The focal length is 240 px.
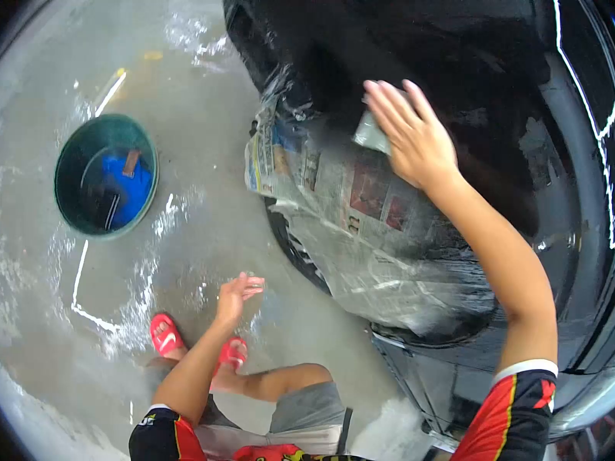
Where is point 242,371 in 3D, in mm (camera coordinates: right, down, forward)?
(-269, 580, 822)

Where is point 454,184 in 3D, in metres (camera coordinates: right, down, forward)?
(0.193, -0.060, 0.263)

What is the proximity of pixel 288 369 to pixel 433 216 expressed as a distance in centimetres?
55.7

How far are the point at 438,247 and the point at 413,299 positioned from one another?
0.685 feet

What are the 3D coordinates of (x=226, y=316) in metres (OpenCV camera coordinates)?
(-0.147, 0.155, 0.389)

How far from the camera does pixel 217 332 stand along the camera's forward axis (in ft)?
1.183

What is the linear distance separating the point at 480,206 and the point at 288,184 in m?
0.491

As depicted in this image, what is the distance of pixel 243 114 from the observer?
2.870ft

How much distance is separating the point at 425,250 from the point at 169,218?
2.512 feet

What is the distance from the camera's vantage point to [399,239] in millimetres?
483

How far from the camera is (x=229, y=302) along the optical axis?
0.408m

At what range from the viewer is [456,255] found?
0.396 m

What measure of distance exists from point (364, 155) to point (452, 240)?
0.796ft

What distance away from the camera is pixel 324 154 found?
1.638 ft

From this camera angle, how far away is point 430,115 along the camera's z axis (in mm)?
261

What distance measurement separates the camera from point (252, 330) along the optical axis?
86.9cm

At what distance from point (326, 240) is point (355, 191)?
0.216 meters

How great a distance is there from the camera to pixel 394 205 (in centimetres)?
46.2
